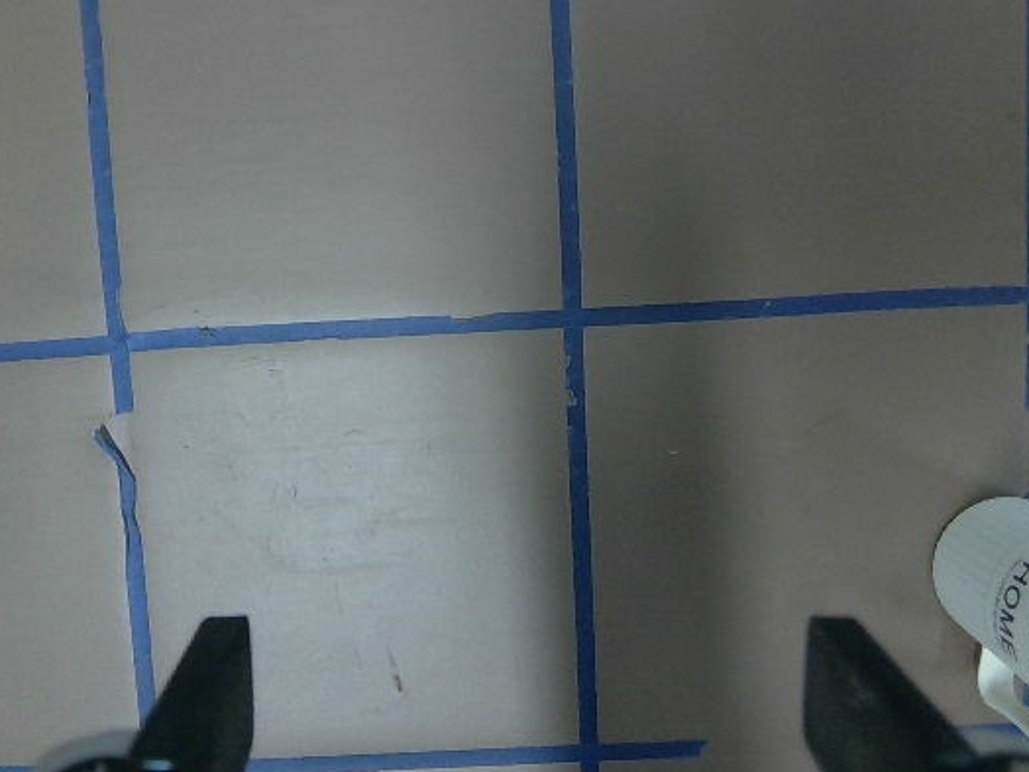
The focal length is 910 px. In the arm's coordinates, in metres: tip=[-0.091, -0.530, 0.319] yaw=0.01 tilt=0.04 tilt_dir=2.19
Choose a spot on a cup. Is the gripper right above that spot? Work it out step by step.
Cup: pixel (1006, 552)
Spot straight below the gripper: (488, 374)
Gap right in the picture ≈ 0.248 m
Gap up in the picture ≈ -0.081 m
Picture right, in the arm's axes = (cos(yaw), sin(yaw)) = (cos(0.01), sin(0.01)) = (1.000, 0.010)
Picture up, in the arm's axes = (-sin(yaw), cos(yaw)) = (-0.010, 1.000)
Move = gap right × picture right + gap up × picture up = 0.248 × (1.000, 0.010) + (-0.081) × (-0.010, 1.000) = (0.249, -0.079) m
Target = tip + move = (-0.091, -0.530) + (0.249, -0.079) = (0.158, -0.609) m
Length of the move = √(0.249² + (-0.079)²) = 0.261 m
Lined up (within 0.02 m)? 0.261 ≥ 0.02, so no
